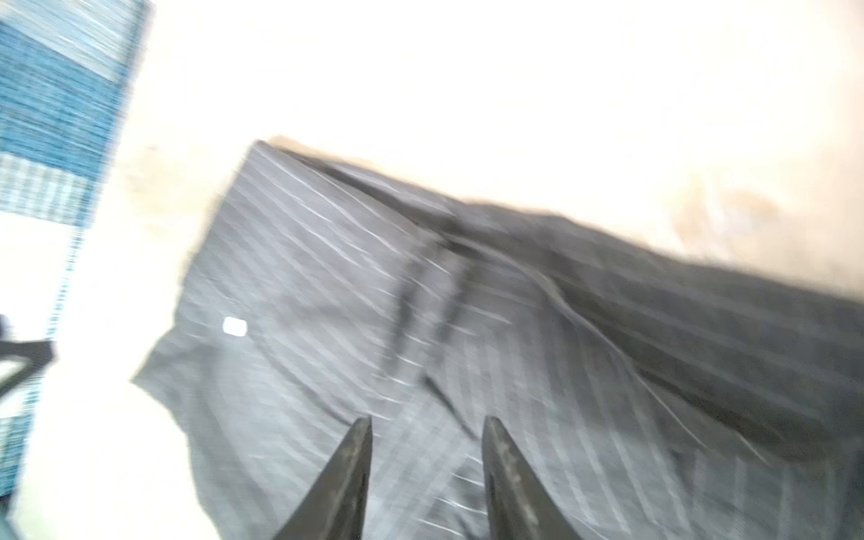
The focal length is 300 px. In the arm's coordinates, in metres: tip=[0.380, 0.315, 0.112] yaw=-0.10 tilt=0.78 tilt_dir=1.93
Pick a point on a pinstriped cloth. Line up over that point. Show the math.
Pinstriped cloth: pixel (670, 381)
Going straight down, the gripper lands at: (473, 401)
Error right in the picture: about 0.082 m
Error up in the picture: about 0.011 m
Picture right, in the arm's axes = (cos(yaw), sin(yaw)) = (cos(-0.10), sin(-0.10)) = (0.995, -0.100)
Picture up, in the arm's axes = (-sin(yaw), cos(yaw)) = (0.100, 0.995)
Move = error right * picture right + error up * picture up = 0.082 * (0.995, -0.100) + 0.011 * (0.100, 0.995) = (0.083, 0.003) m
Target = tip + move = (0.380, 0.315) + (0.083, 0.003) = (0.463, 0.318) m
Length of the move = sqrt(0.083^2 + 0.003^2) = 0.083 m
Lined up before moving (within 0.02 m)? 0.083 >= 0.02, so no
